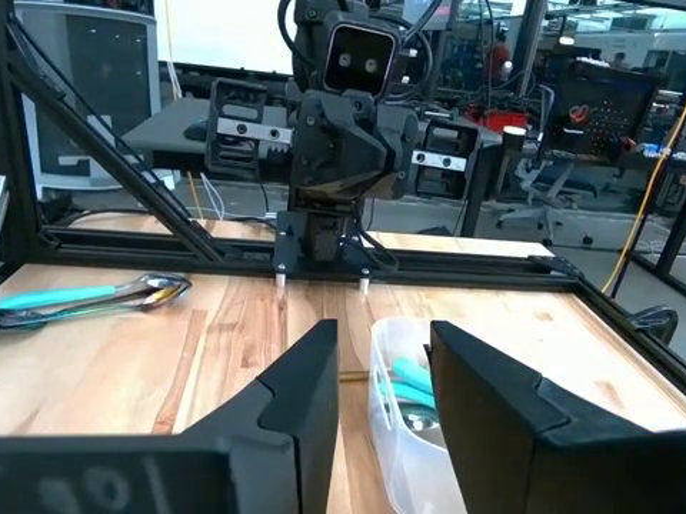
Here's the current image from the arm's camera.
<question>How far away from the viewer does the spot at pixel (x=379, y=330) sit?</question>
<answer>39.4 centimetres</answer>
<question>How far away from the viewer does the spot at pixel (x=33, y=369) sit?</question>
<answer>39.8 centimetres</answer>
<question>How far away from the viewer does the spot at pixel (x=609, y=177) sit?</question>
<answer>341.2 centimetres</answer>
<question>How far away from the viewer does the spot at pixel (x=590, y=90) sit?</question>
<answer>199.9 centimetres</answer>
<question>How far away from the viewer does the spot at pixel (x=649, y=30) sit?</question>
<answer>349.6 centimetres</answer>
